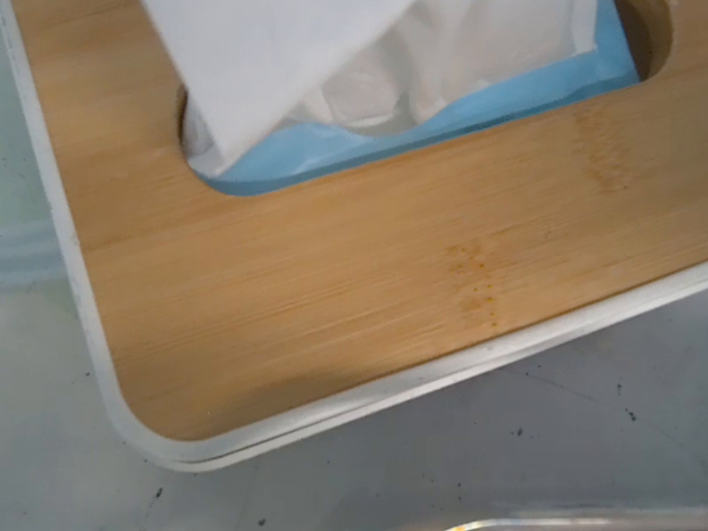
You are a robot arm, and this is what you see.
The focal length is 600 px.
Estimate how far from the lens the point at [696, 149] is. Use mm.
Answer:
Close to 142 millimeters.
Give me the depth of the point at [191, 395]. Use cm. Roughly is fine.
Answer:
The depth is 11 centimeters.
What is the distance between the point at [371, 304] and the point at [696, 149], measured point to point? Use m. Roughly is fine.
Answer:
Looks like 0.08 meters.
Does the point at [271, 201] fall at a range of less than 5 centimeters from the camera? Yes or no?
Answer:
No.
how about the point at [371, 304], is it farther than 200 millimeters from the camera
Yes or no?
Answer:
No.
